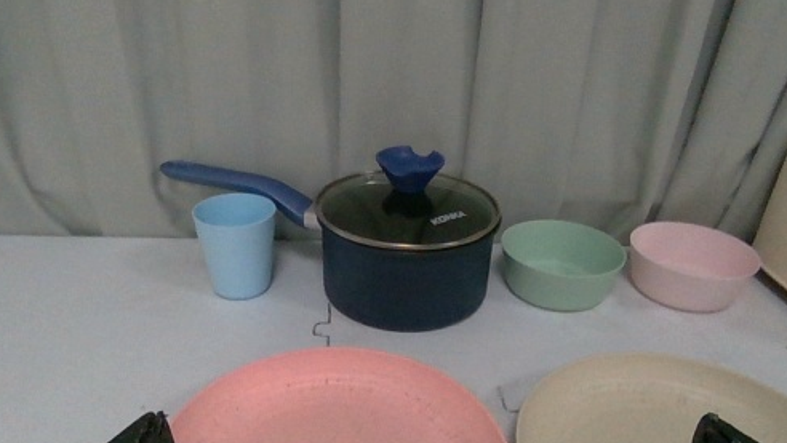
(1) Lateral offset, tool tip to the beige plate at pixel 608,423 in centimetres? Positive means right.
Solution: 17.2
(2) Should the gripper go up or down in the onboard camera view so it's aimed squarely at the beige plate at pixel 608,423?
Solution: down
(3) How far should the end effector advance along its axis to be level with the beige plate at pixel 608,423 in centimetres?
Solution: 27.4
